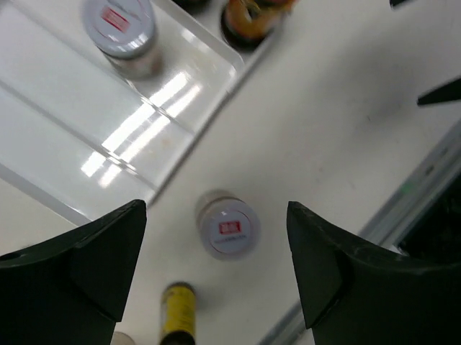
L/R offset to the white tray seen at <65, 122> from the tips, in mm? Roughly is fine. Don't use digits.
=> one hundred eighty-four millimetres left
L/R offset to the silver-lidded jar seen at <119, 29> from the tips, in mm? Roughly is fine. Don't use digits.
=> eighty-eight millimetres left
L/R offset to the slim yellow bottle seen at <176, 313> from the tips, in mm? Roughly is fine. Don't use digits.
=> forty-five millimetres left
Camera-to-silver-lidded jar seen at <119, 29> range, in mm? Roughly is fine. Don't use digits.
=> two hundred forty-four millimetres
Quick check: fingertips to the white tray seen at <65, 122>, along the approach axis, how far, in mm? Roughly is fine. Don't use digits.
=> one hundred seventy-three millimetres
